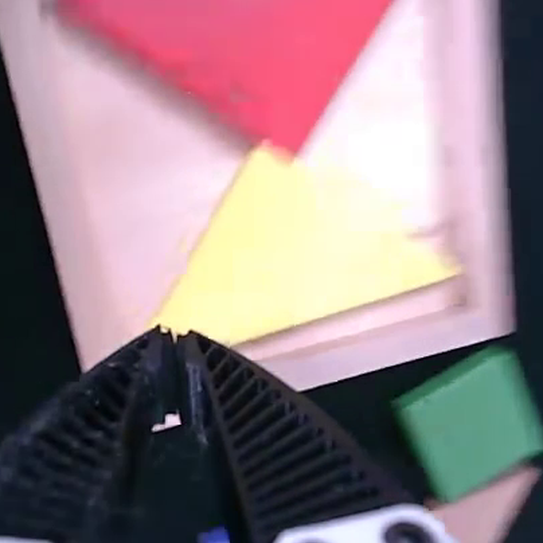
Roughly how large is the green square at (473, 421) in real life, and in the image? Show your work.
Real span ≈ 3.6 cm
Endpoints: (447, 370), (501, 475)
Span in pixels = √((501 − 447)² + (475 − 370)²) = 118 px
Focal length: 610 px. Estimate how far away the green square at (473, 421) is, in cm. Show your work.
Depth = focal length × real span ÷ span in pixels = 610 × 3.6 ÷ 118 = 18.6 cm
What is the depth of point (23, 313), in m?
0.165
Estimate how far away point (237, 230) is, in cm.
17.3
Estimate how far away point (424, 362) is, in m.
0.188
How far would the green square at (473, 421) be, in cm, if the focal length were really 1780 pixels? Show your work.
Depth = focal length × real span ÷ span in pixels = 1780 × 3.6 ÷ 118 = 54.3 cm
